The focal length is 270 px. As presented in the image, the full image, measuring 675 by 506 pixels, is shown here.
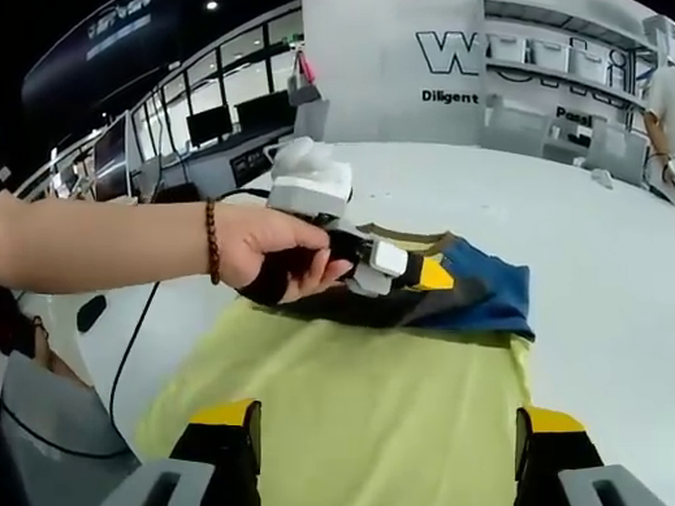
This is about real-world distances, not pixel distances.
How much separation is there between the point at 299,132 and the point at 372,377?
2.36m

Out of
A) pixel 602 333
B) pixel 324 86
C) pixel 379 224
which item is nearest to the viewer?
pixel 602 333

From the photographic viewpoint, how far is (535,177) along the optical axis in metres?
0.60

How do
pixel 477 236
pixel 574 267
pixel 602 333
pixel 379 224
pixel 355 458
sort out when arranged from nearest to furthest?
pixel 355 458
pixel 602 333
pixel 574 267
pixel 477 236
pixel 379 224

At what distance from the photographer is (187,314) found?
35.3 cm

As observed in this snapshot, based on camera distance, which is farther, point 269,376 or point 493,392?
point 269,376

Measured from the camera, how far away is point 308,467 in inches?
6.46

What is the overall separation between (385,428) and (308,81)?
2829 millimetres

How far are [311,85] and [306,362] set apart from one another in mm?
2722

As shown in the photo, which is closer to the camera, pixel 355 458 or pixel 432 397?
pixel 355 458

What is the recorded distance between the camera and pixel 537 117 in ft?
4.28

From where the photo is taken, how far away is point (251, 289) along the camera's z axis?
0.20 m

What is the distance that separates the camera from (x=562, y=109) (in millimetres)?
1627

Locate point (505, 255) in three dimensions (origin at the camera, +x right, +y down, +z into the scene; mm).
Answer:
(236, -1, 338)

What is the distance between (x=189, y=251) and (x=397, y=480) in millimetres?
221

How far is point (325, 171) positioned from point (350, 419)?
0.21 meters

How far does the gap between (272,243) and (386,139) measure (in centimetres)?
274.3

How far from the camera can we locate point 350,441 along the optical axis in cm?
17.9

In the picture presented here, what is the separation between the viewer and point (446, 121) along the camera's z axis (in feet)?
7.50

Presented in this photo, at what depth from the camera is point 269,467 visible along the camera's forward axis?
16.6cm

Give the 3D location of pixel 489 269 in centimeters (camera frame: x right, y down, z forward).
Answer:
(19.1, 1.8, 31.0)

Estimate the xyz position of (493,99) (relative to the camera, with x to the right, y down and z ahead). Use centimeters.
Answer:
(117.5, -129.3, 170.4)

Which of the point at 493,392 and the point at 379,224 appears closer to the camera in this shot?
the point at 493,392
